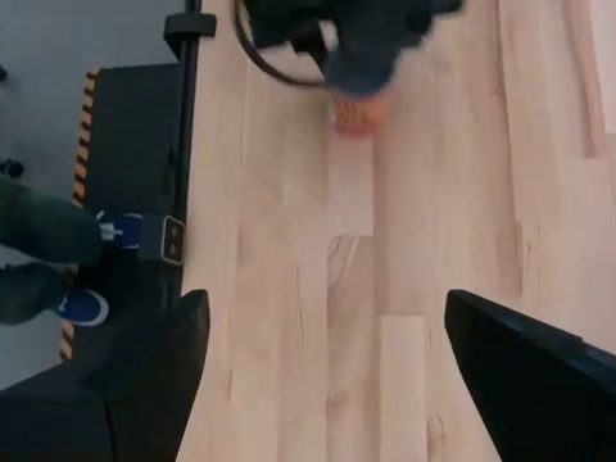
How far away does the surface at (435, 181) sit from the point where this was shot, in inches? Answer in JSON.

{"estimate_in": 16.8}

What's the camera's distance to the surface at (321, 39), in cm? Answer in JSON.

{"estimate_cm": 35.7}

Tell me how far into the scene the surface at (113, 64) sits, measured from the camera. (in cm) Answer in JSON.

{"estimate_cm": 146.2}

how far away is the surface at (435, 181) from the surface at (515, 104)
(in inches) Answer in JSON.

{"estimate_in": 4.7}

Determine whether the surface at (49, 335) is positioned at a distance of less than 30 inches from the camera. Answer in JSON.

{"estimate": false}

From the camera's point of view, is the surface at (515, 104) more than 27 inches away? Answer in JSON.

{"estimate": false}

